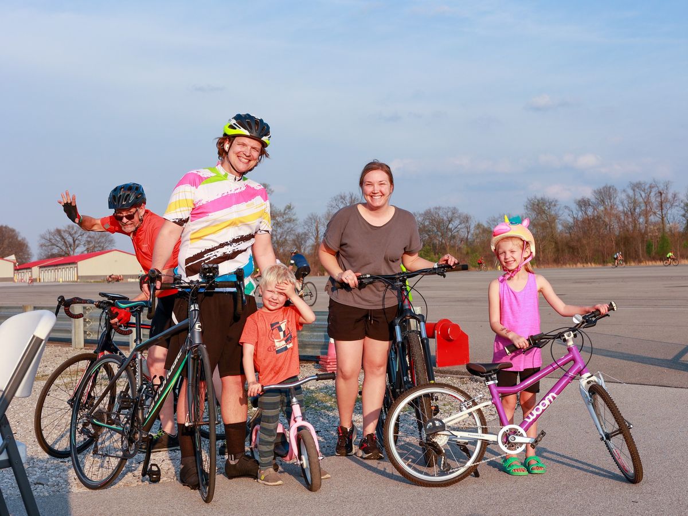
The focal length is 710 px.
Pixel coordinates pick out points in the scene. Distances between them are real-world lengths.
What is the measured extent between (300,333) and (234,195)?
5.29m

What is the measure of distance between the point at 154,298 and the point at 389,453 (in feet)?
5.77

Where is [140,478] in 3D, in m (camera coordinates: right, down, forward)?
(-1.39, 1.51, 4.84)

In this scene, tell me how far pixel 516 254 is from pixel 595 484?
154cm

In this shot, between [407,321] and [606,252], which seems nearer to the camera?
[407,321]

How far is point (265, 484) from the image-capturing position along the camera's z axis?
4.57m

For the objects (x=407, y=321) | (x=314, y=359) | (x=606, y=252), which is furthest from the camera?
(x=606, y=252)

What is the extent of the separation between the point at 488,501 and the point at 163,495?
1.99 metres

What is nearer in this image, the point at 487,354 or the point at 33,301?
the point at 487,354

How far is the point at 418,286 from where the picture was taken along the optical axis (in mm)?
30969

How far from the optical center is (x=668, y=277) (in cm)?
3541

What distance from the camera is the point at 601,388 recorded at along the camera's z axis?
177 inches

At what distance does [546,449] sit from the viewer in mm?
5273

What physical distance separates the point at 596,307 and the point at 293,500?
2204 millimetres

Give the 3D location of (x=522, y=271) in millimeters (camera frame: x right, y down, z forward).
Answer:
(1250, 94, 4961)

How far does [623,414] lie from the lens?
625cm

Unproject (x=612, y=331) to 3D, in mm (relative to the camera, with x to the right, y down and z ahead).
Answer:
(4856, 1324, 12836)

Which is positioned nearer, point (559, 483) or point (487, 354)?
point (559, 483)

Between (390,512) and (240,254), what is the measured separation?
1875 millimetres

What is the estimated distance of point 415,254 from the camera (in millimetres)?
5336

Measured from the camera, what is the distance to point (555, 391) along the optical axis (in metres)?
4.59

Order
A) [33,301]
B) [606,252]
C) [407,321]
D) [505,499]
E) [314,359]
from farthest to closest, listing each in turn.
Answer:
[606,252] > [33,301] > [314,359] > [407,321] > [505,499]

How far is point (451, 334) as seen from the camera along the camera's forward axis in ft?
19.8
